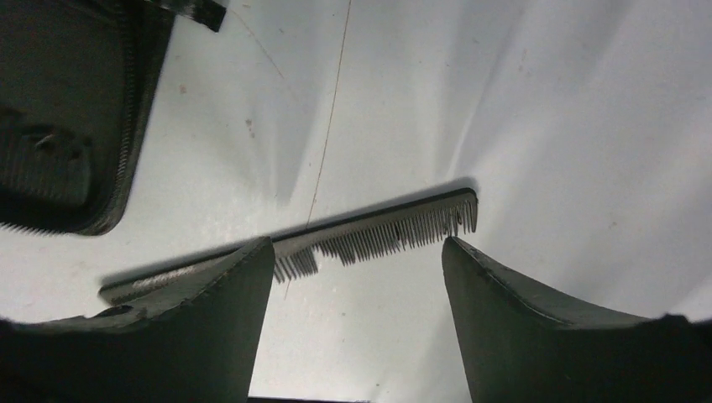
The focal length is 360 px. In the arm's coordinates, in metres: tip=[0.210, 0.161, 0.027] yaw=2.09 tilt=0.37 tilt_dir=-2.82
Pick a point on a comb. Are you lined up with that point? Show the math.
Comb: pixel (359, 238)
Where the gripper would land: (354, 217)
Gap right in the image ≈ 0.002 m
Gap up in the image ≈ -0.012 m
Image right, in the arm's axes = (cos(yaw), sin(yaw)) = (cos(2.09), sin(2.09)) = (-0.496, 0.868)
Image up, in the arm's axes = (-sin(yaw), cos(yaw)) = (-0.868, -0.496)
Move = gap right · image right + gap up · image up = 0.002 · (-0.496, 0.868) + (-0.012) · (-0.868, -0.496) = (0.009, 0.008) m
New position = tip + move = (0.210, 0.161) + (0.009, 0.008) = (0.219, 0.169) m
Length of the move = √(0.009² + 0.008²) = 0.012 m
Lined up (within 0.02 m)? 0.012 < 0.02, so yes
